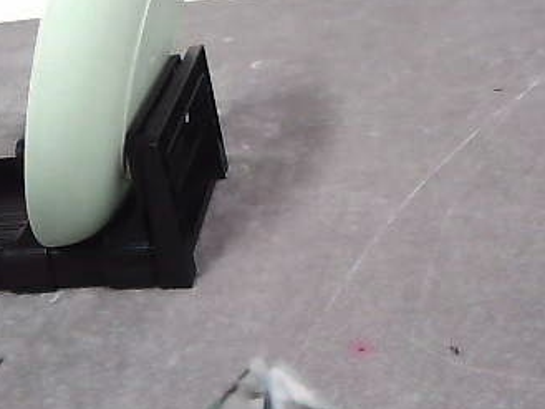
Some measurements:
Which is nearer to us in this shot, the spot at <532, 156> or the spot at <408, 15>? Reply in plain English. -> The spot at <532, 156> is in front.
I need to know: is the spot at <197, 262> over 200 mm from the camera? -> Yes.
Which of the spot at <456, 371> or the spot at <299, 283> is the shorter distance from the camera? Reply in plain English. -> The spot at <456, 371> is closest.
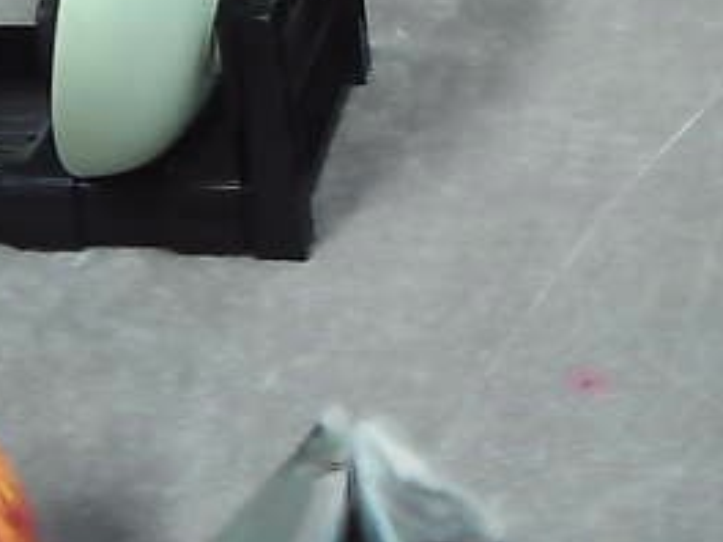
I need to know: is the spot at <412, 176> over 600 mm from the camera? -> No.
Which of the spot at <677, 12> or the spot at <91, 99> is the shorter distance from the camera? Reply in plain English. -> The spot at <91, 99> is closest.
